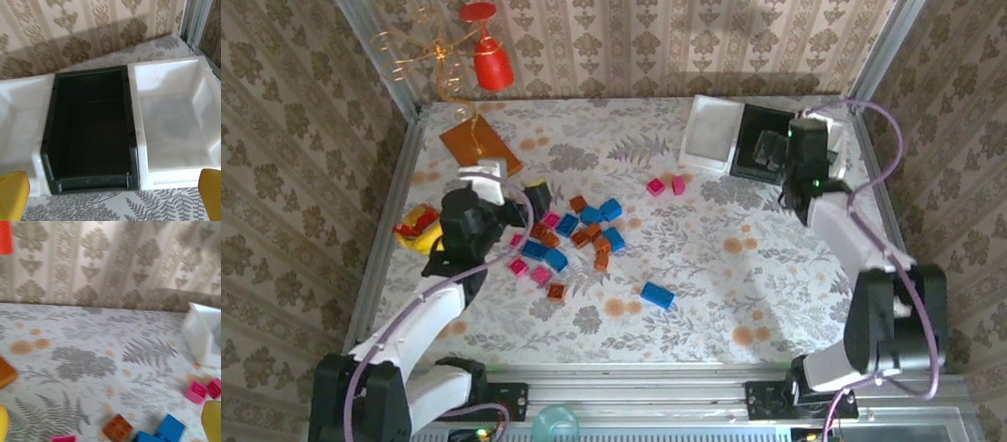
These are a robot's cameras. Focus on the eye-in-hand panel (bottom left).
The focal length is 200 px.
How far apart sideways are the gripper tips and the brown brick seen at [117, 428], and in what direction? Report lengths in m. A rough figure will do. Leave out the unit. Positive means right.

+0.02

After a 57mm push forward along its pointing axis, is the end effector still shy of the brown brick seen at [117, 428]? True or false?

True.

